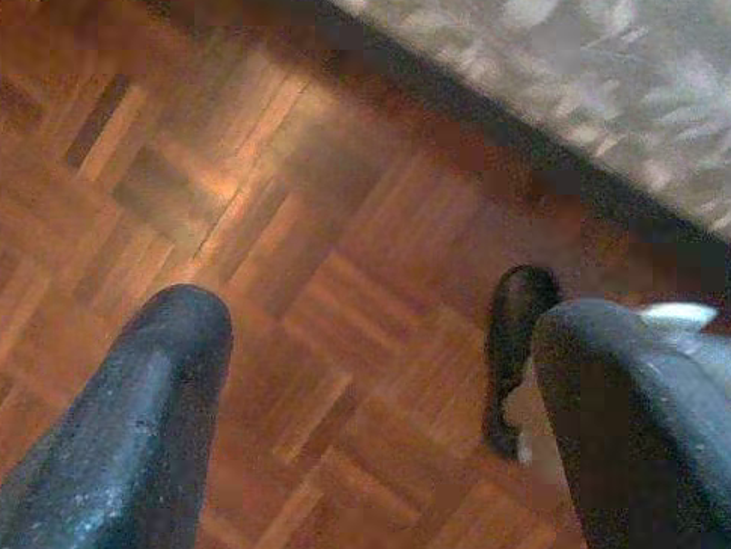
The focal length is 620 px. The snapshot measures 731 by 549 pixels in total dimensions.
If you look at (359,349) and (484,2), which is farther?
(359,349)

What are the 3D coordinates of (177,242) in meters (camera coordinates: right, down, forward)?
(-0.218, -0.036, 0.686)

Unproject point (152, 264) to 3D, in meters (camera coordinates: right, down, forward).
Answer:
(-0.248, -0.011, 0.690)

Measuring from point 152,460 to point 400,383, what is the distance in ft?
2.034

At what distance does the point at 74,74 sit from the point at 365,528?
0.625 metres

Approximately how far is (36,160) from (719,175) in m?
0.696

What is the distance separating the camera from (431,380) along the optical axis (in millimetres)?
666

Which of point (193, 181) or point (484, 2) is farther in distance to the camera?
point (193, 181)

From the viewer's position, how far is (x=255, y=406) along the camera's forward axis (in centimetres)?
68.4

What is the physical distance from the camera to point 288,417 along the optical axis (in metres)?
0.680

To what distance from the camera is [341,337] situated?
0.672 metres

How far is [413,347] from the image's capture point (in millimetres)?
666

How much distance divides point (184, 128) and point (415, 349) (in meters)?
0.360

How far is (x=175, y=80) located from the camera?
2.242ft

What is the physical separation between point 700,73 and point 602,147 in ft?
0.364

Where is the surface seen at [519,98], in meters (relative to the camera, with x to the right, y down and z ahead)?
(0.101, -0.116, 0.408)

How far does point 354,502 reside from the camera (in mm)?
676

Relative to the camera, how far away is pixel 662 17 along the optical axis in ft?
0.898

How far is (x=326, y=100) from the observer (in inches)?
26.28
